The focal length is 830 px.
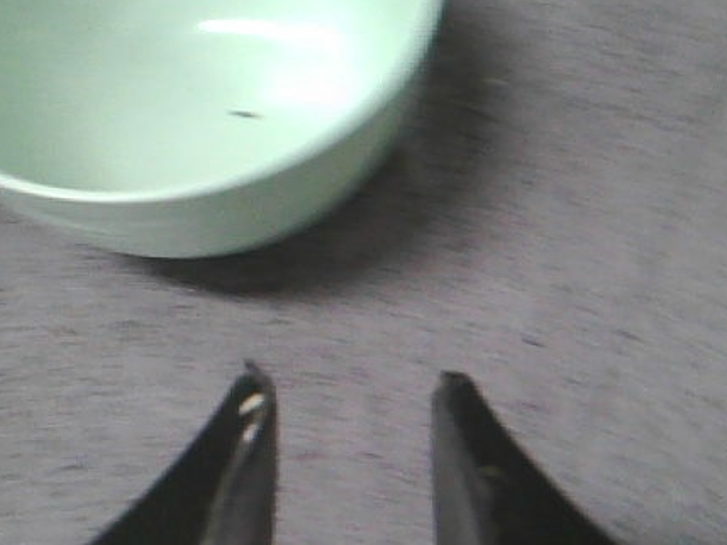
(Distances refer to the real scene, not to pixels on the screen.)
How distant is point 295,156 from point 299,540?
0.419ft

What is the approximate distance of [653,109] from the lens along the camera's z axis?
1.200 ft

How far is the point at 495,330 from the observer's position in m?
0.315

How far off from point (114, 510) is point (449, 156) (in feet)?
0.630

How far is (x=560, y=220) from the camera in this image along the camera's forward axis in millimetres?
339

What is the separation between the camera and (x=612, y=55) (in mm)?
384

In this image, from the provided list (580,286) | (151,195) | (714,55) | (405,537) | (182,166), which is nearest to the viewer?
(151,195)

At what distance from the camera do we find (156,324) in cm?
32.3

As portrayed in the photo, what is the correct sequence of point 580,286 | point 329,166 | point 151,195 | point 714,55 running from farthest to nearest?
1. point 714,55
2. point 580,286
3. point 329,166
4. point 151,195

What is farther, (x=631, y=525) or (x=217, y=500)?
(x=631, y=525)

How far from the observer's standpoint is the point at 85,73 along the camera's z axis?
357mm

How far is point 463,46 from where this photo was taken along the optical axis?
39.3 centimetres

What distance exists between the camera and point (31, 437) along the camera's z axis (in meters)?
0.303

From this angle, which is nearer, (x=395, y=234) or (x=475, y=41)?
(x=395, y=234)

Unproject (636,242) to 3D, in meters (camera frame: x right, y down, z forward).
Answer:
(0.108, -0.012, 0.331)

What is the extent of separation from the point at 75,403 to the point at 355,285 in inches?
4.42

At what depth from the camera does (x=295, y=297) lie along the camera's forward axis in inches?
12.85

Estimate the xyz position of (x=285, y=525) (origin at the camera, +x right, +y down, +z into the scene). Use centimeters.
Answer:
(-2.6, 8.3, 28.3)

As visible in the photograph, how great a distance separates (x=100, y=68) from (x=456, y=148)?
16.1cm

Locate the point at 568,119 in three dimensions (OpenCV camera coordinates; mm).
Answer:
(91, -68, 366)

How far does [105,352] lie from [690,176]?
0.245m

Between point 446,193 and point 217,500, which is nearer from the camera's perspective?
point 217,500

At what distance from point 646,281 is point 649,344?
1.04 inches
